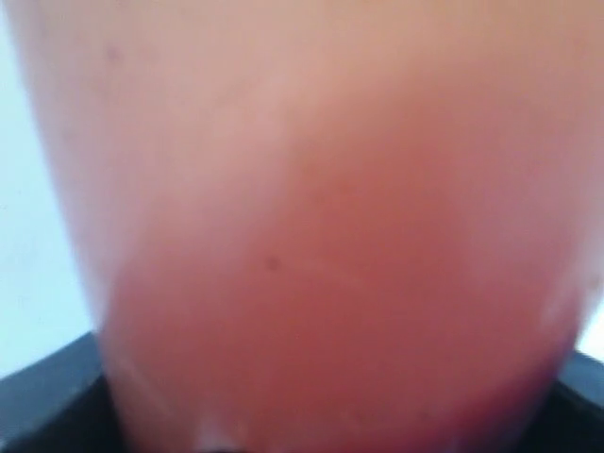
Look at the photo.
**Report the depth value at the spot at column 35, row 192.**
around 0.383 m

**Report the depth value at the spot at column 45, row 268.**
around 0.389 m

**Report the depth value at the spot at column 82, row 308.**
around 0.409 m

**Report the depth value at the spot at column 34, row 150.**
around 0.382 m

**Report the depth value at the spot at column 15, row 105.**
around 0.372 m

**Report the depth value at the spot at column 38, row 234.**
around 0.384 m

